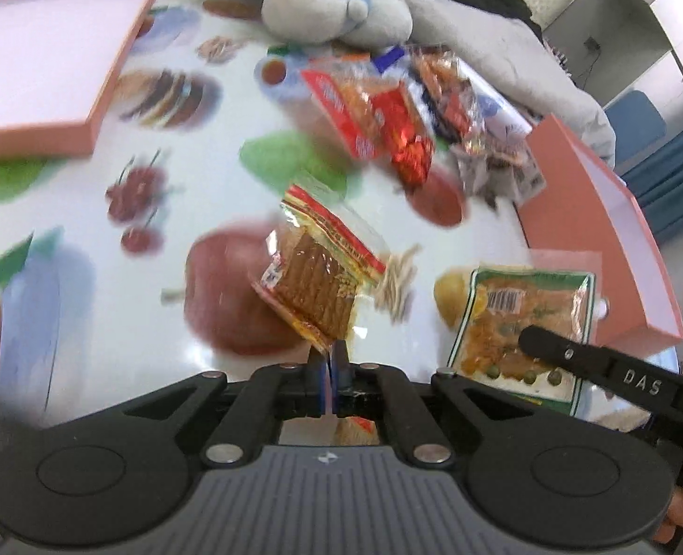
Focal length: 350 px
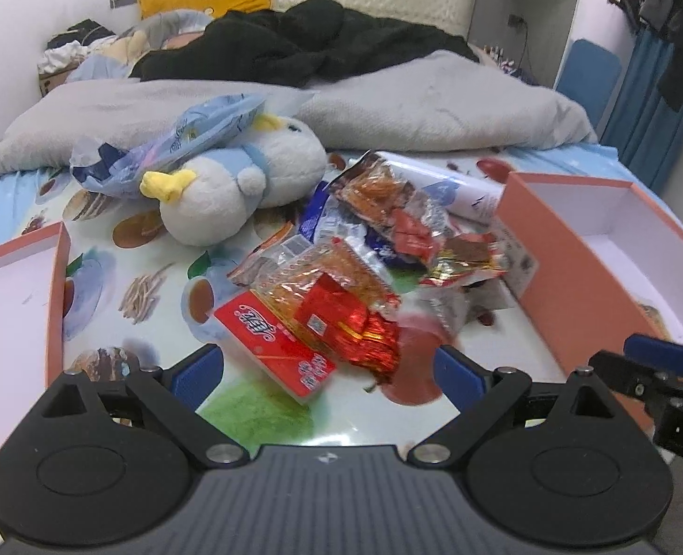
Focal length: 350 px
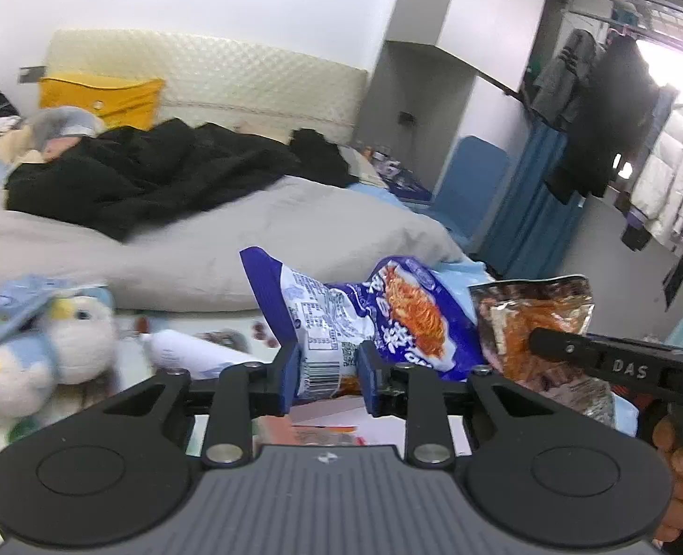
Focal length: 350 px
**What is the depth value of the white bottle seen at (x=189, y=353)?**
44.7 cm

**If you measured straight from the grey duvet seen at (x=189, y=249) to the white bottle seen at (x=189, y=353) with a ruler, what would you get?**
23.2 cm

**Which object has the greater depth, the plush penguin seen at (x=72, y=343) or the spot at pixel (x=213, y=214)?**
The spot at pixel (x=213, y=214)

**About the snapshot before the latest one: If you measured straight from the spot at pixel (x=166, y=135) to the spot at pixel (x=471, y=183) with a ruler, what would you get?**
38.8 cm

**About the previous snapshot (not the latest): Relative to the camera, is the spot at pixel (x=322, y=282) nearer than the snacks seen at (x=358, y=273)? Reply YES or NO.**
YES

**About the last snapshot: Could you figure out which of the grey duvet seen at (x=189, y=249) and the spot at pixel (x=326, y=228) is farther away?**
The spot at pixel (x=326, y=228)

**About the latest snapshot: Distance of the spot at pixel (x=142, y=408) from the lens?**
7.8 cm

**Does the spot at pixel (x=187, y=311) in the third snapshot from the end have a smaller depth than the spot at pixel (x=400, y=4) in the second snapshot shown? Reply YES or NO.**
YES

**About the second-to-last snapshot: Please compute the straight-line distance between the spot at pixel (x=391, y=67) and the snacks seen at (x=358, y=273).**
58.2 cm

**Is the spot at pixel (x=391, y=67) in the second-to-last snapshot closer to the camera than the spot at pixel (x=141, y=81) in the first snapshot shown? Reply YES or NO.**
NO

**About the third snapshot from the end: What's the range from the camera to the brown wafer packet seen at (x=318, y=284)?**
17.9 cm

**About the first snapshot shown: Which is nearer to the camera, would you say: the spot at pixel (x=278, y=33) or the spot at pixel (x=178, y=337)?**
The spot at pixel (x=178, y=337)

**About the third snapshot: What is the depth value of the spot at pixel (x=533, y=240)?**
220.1 cm

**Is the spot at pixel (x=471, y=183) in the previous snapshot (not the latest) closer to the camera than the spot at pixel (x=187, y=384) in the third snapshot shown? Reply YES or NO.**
NO

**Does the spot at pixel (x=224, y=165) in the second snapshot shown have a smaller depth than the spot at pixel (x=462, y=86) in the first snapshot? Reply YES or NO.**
YES

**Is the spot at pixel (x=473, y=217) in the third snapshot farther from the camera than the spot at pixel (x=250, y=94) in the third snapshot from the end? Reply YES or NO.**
YES

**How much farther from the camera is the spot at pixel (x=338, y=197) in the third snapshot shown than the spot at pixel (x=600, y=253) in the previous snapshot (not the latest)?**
49.4 cm

